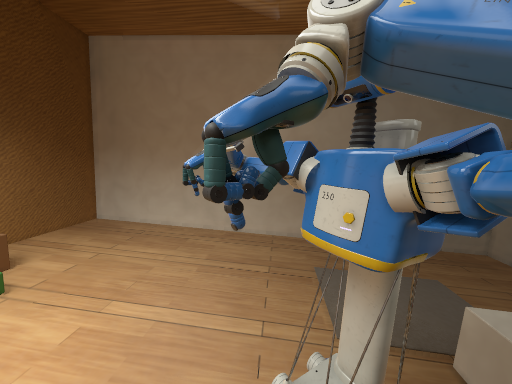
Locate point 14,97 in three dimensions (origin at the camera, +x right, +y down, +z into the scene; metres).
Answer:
(-2.846, -1.114, 2.480)

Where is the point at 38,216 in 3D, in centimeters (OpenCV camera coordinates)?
(-291.7, 32.9, 282.3)

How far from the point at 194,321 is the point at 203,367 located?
0.363 meters

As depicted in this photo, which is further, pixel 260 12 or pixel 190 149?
pixel 190 149

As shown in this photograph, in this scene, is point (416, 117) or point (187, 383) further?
point (416, 117)

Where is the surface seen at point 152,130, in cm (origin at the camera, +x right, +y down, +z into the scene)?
(-168.0, -99.9, 341.7)

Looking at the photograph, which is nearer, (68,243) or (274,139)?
(274,139)

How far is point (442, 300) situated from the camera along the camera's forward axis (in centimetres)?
190.0

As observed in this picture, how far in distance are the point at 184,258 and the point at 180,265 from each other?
167 millimetres

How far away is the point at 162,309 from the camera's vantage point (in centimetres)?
160.0

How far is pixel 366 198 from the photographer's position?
526 mm

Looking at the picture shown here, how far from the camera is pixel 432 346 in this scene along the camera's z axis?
138.8 cm

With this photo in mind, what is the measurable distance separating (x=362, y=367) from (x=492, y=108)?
0.910 metres

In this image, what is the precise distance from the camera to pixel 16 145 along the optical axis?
253.3 cm

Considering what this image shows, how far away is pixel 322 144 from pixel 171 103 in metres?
2.435

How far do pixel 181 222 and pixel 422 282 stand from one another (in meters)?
3.325

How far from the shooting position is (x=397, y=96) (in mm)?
2948

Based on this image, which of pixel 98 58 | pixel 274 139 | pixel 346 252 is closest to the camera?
pixel 274 139

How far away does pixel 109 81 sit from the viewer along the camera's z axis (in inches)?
133.58

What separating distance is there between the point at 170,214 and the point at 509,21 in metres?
3.829

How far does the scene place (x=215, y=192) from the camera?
0.169 meters

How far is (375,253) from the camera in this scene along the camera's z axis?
50.6 cm

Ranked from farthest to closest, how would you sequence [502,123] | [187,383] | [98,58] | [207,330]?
1. [98,58]
2. [502,123]
3. [207,330]
4. [187,383]
